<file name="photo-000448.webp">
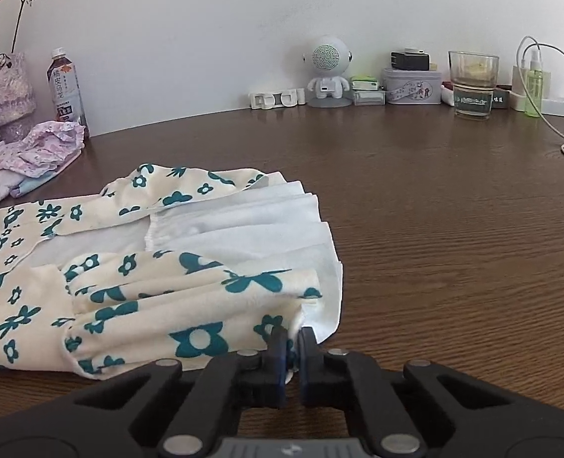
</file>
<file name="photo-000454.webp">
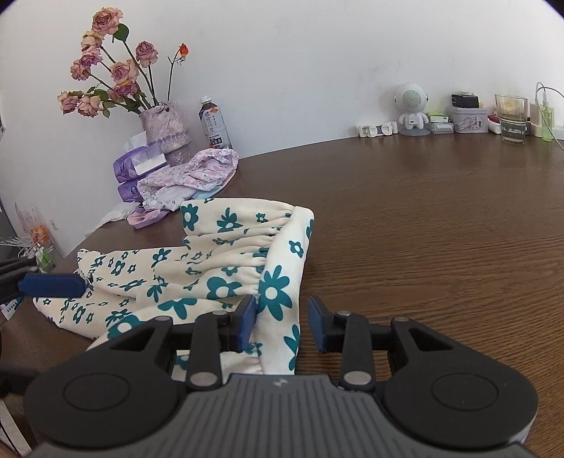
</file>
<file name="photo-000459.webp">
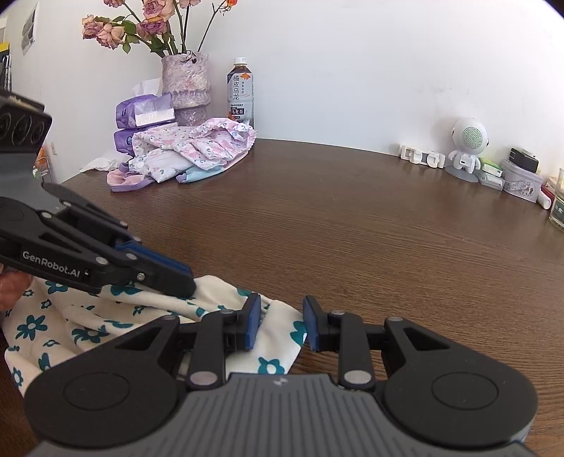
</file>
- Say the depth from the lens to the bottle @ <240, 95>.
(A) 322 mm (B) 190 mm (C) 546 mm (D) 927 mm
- (C)
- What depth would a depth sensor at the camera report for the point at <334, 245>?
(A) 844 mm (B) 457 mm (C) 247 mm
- (C)
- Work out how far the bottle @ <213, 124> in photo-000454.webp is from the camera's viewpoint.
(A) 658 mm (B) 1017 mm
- (A)
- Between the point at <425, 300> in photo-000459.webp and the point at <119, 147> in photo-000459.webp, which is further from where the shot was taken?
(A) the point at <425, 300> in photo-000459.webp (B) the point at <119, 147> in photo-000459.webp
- (B)
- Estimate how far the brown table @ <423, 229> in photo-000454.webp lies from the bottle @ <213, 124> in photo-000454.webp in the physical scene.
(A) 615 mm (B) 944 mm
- (A)
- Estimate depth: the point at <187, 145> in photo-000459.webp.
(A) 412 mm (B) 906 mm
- (A)
